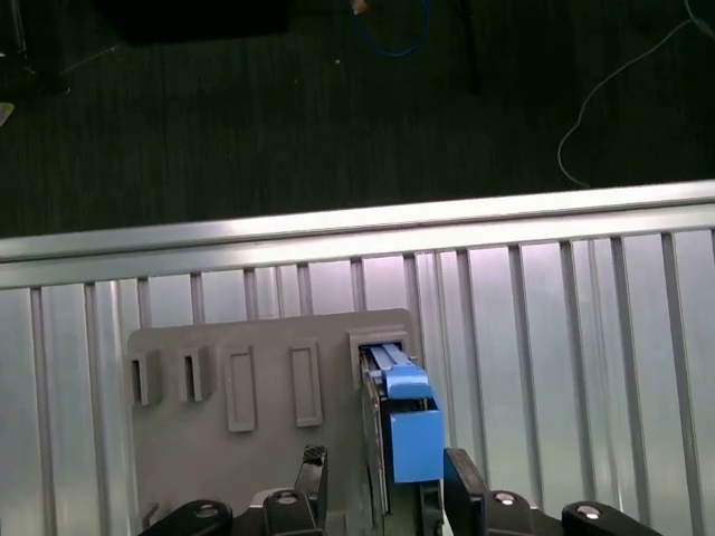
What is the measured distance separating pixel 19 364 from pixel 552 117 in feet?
4.066

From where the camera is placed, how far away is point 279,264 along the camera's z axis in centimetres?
32.7

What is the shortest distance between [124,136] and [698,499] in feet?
4.220

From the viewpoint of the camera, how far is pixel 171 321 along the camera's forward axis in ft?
1.059

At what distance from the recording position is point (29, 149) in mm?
1132

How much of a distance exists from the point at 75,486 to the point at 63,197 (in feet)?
3.417

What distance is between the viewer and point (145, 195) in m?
1.125

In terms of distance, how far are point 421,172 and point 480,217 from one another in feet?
2.771

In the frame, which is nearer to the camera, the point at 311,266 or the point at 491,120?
the point at 311,266

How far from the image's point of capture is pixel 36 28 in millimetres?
1129

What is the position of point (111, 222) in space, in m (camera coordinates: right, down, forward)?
(-0.630, -0.130, 1.121)

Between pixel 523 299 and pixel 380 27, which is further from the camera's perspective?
pixel 380 27

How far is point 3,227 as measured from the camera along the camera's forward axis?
1.119 m

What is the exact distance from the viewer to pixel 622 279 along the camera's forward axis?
0.333 meters

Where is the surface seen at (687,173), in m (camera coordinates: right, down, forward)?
(0.883, -0.268, 1.169)

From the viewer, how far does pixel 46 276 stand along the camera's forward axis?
32.2 cm

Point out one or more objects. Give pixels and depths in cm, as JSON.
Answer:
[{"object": "disk", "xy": [402, 420], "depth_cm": 16.9}, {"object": "holder plate", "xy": [223, 447], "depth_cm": 31.4}]
